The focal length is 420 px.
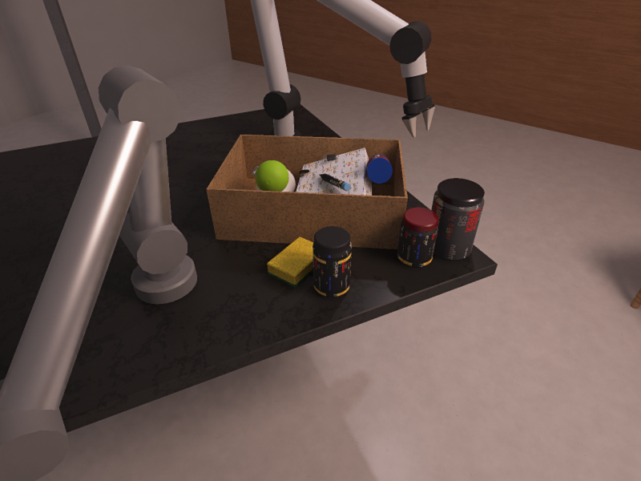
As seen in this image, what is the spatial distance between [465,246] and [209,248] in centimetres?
50.0

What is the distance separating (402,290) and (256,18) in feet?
2.484

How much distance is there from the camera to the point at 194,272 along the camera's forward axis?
74.9cm

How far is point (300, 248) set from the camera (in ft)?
2.620

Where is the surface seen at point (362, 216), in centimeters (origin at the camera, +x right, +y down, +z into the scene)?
(8.0, -4.7, 79.9)

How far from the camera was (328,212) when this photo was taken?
80.3 centimetres

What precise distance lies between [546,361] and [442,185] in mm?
986

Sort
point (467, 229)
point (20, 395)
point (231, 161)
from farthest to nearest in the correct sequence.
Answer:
point (231, 161) → point (467, 229) → point (20, 395)

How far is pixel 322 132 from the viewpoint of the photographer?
1.308 m

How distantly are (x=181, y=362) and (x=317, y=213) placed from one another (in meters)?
0.359

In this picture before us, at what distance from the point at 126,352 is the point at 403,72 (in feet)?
2.671

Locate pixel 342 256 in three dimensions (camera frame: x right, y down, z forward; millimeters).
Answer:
(36, 25, 677)

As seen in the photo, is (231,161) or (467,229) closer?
(467,229)

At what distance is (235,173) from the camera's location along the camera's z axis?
3.158 ft

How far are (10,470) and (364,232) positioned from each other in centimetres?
62.1

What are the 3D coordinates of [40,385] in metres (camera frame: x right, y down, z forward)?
(-0.315, 0.163, 0.470)

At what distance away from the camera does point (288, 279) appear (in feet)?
2.458

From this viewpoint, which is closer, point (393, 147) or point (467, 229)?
point (467, 229)

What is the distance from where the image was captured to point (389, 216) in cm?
79.3

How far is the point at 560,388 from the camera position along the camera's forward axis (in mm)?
1333

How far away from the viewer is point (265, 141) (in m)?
1.003

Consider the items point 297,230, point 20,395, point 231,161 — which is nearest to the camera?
point 20,395

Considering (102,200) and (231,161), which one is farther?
(231,161)
